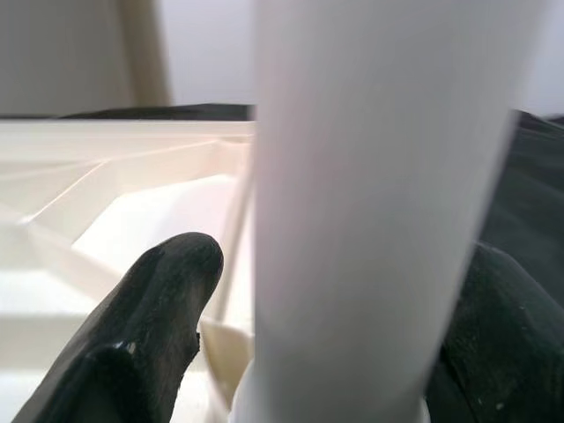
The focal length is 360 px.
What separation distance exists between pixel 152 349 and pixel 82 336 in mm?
11

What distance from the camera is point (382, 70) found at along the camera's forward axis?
0.125 ft

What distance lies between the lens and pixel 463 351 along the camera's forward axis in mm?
61

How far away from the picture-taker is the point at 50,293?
0.584 ft

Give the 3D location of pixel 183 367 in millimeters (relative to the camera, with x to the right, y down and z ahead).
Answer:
(-20, 33, 73)

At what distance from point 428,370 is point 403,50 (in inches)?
2.12

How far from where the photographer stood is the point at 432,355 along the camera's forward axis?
6.3 centimetres

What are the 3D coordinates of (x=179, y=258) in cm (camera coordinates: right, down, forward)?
(-2.2, 1.1, 7.5)

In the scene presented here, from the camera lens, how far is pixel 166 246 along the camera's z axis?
3.20 inches

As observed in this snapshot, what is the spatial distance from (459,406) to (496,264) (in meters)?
0.025

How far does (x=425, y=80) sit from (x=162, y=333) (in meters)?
0.056

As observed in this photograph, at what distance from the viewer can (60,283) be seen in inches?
7.33

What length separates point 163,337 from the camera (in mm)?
63

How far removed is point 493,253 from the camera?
6.9 cm

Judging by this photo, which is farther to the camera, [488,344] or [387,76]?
[488,344]

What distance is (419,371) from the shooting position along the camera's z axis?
0.202 feet

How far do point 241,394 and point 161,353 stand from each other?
23 mm

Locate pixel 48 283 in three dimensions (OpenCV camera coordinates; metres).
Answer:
(-0.122, 0.041, 0.186)
